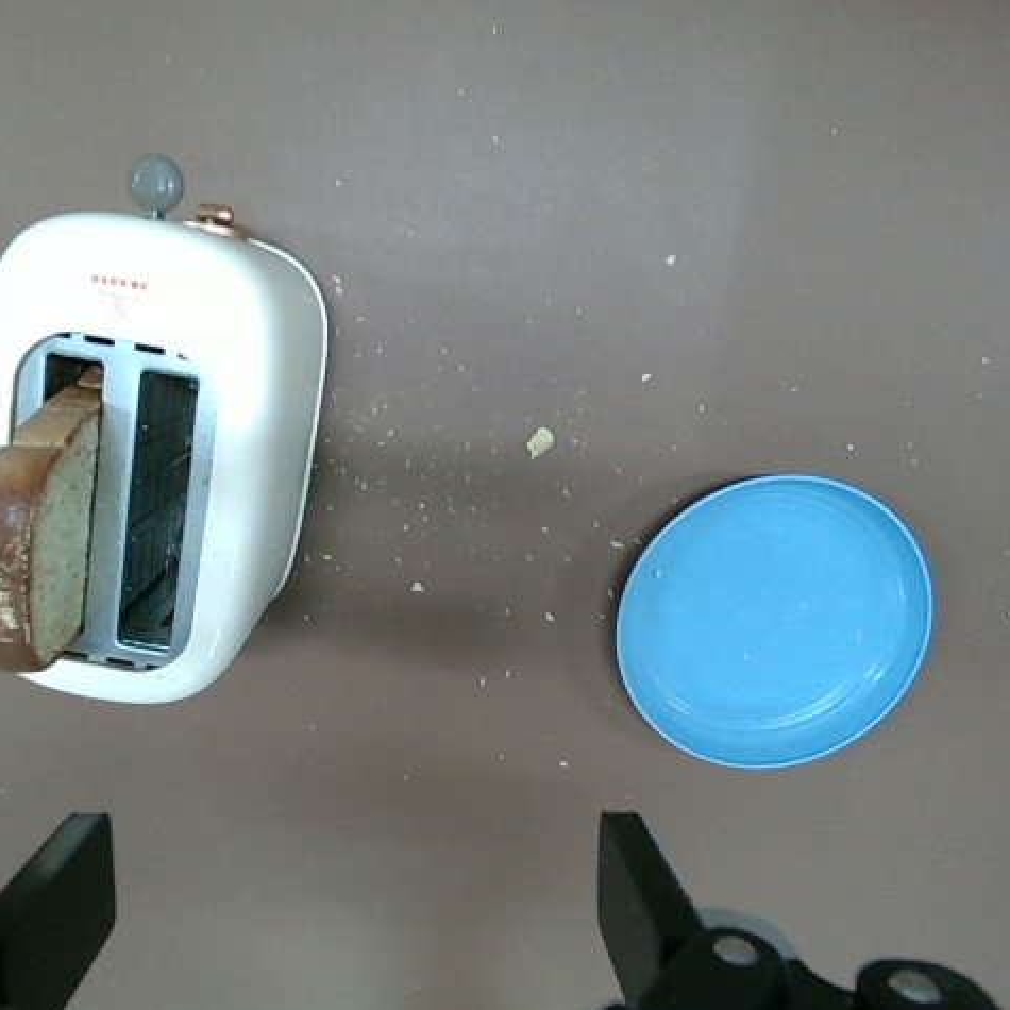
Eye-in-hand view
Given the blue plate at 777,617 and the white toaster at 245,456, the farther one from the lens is the blue plate.
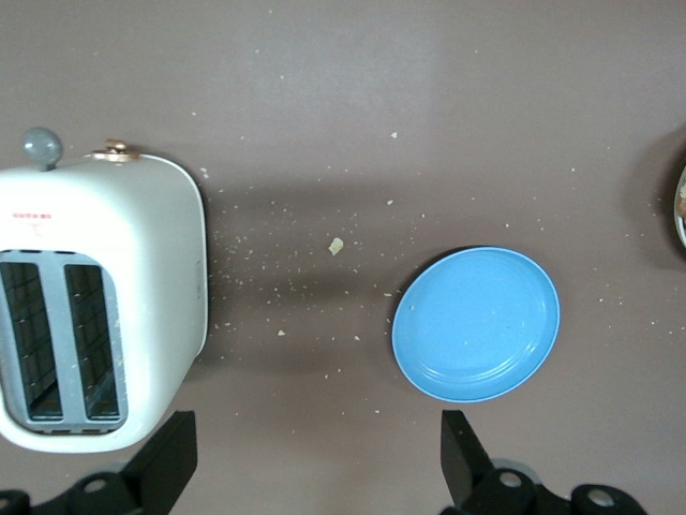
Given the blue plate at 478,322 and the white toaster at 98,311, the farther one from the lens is the blue plate.
